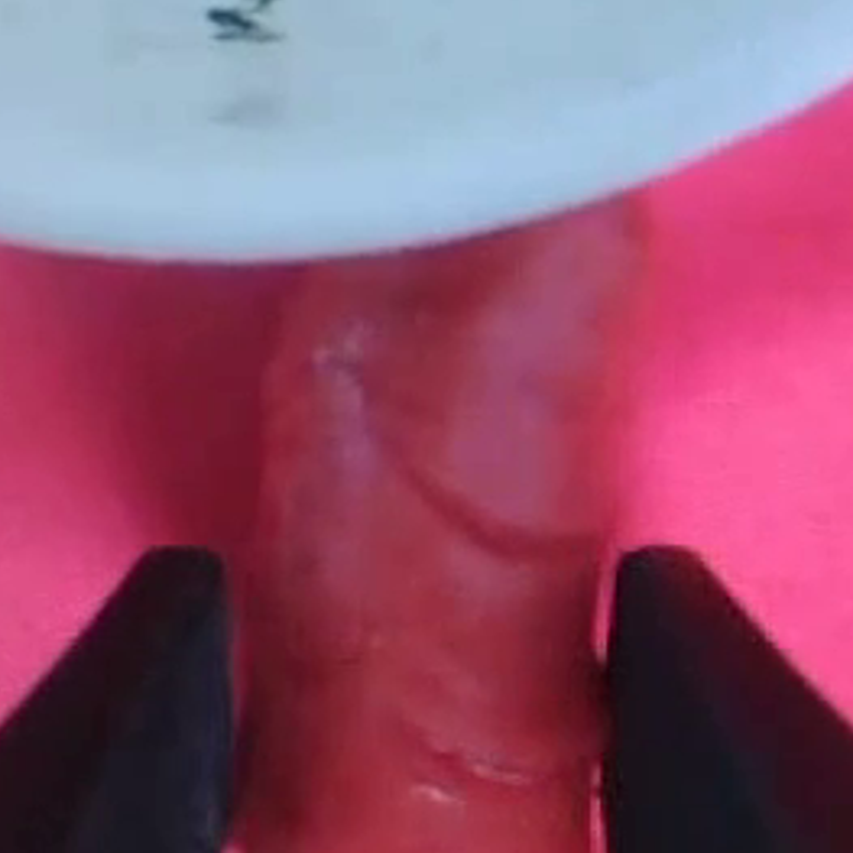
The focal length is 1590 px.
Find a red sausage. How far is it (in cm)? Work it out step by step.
Location: (420, 578)
Edge pixels: (243, 628), (593, 638)
Apparent size = √((593 − 243)² + (638 − 628)²) = 350 px
Actual size ≈ 2.2 cm
Depth = focal length × actual size ÷ apparent size = 1590 × 2.2 ÷ 350 = 10.0 cm
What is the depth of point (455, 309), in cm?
11.0
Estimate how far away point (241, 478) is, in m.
0.136
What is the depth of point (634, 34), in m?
0.097
